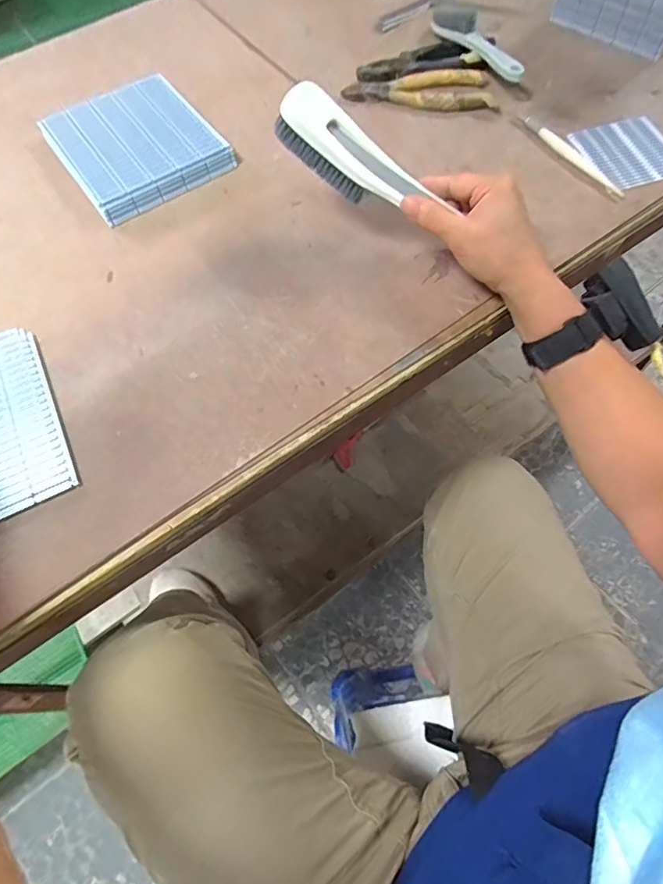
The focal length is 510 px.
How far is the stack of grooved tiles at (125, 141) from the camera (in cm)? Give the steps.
Edge pixels: (71, 177), (200, 115)
Physical span across the view: about 14.5 cm
Span in pixels = sqrt((200 - 71)^2 + (177 - 115)^2) = 143 px
Depth = focal length * physical span / span in pixels = 510 * 14.5 / 143 = 51.7 cm
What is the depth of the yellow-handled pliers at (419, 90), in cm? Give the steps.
Edge pixels: (340, 94), (491, 94)
Physical span across the view: about 16.3 cm
Span in pixels = 491 - 340 = 151 px
Depth = focal length * physical span / span in pixels = 510 * 16.3 / 151 = 55.1 cm
